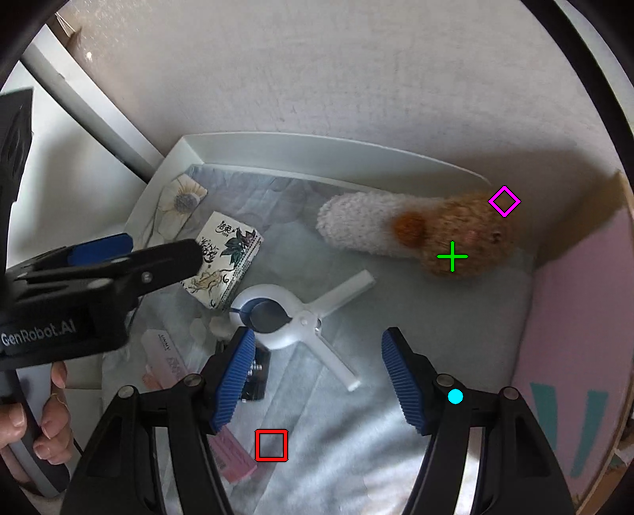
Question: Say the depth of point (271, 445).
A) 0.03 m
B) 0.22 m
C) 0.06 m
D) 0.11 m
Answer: D

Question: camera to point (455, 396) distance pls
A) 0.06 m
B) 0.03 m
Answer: A

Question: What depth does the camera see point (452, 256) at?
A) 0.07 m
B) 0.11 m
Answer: B

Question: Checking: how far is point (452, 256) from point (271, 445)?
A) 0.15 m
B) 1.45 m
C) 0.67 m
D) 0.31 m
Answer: A

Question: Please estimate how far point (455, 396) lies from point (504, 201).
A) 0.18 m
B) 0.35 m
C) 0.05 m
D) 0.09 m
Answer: D

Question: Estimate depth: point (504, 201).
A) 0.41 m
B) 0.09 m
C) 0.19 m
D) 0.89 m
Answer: B

